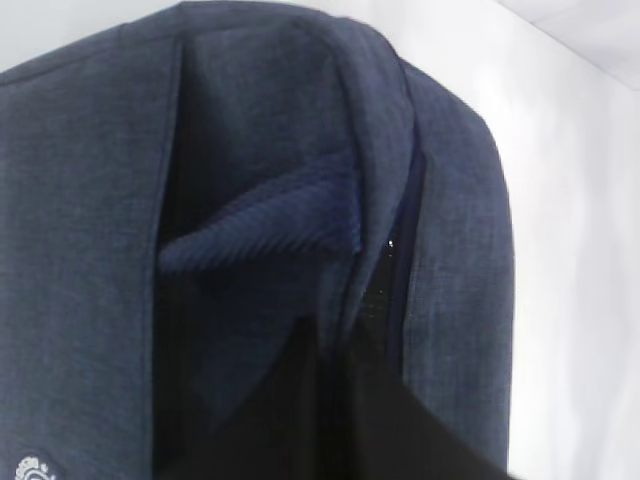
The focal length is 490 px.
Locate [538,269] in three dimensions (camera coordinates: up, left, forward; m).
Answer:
(-0.033, -0.162, 0.372)

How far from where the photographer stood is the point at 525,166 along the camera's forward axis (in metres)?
0.36

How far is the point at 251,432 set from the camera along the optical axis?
0.237 ft

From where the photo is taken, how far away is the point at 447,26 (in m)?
0.32

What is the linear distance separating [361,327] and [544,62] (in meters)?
0.34

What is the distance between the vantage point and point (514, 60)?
1.170 feet

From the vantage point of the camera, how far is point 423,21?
1.009ft

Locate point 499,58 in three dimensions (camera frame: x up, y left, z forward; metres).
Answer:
(0.118, -0.124, 0.347)

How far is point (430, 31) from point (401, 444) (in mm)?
292

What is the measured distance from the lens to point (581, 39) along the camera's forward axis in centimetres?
39.8

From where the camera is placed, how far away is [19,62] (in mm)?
189

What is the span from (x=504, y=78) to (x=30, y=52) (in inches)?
11.50

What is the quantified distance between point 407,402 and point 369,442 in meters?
0.01

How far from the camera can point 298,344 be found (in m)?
0.10

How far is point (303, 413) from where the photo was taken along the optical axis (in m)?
0.08

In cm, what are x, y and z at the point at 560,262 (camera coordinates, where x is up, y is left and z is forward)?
(-2.8, -18.5, 38.7)

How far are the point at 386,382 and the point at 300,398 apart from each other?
1.6cm
